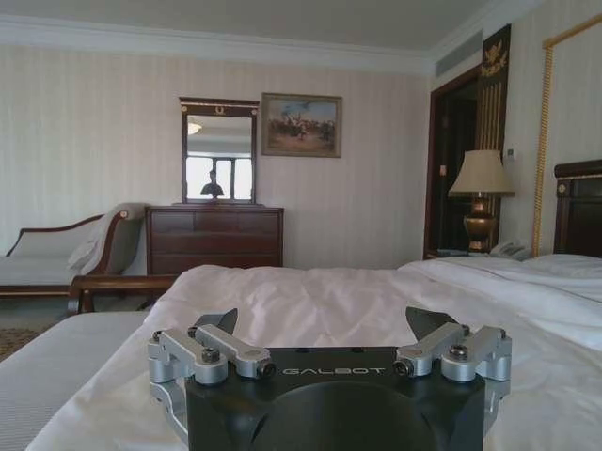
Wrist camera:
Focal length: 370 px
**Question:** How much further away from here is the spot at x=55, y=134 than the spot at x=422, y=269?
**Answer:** 1.56 metres

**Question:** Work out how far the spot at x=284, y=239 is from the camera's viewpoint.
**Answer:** 3.77 metres

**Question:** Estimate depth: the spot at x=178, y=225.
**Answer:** 3.12 metres

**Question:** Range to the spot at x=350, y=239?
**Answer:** 3.88 metres

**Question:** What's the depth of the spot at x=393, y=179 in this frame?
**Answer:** 3.90 metres

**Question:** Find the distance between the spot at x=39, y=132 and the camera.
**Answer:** 3.32 metres

